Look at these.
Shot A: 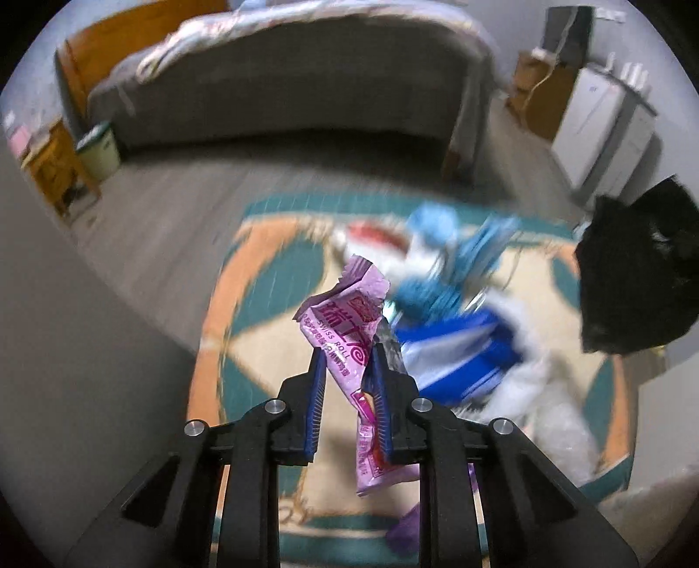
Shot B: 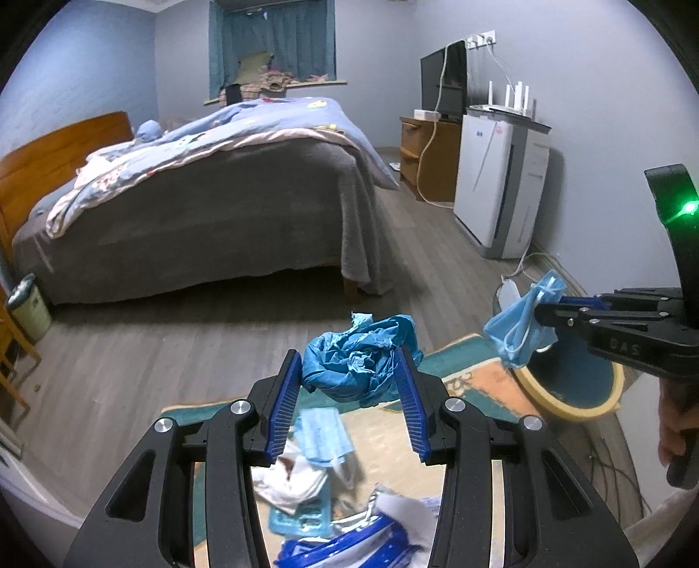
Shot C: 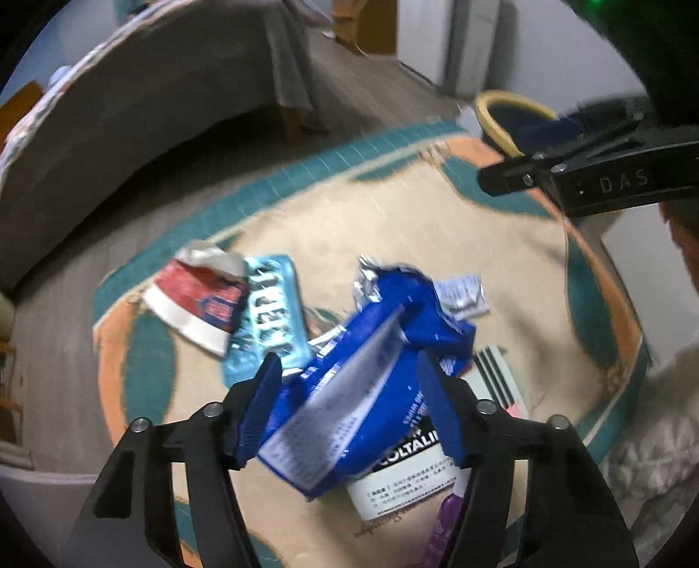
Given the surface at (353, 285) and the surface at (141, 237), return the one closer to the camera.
the surface at (353, 285)

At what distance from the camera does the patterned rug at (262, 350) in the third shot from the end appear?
9.5 inches

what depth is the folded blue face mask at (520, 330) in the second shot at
7.2 inches

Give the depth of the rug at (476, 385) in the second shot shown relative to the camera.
12.8 inches

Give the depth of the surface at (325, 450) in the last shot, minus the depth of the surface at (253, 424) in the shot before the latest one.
1.9 inches

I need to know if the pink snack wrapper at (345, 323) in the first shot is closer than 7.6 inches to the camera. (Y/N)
Y

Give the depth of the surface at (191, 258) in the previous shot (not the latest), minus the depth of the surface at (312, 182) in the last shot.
17.3 inches

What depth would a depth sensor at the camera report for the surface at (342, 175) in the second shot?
22.4 inches

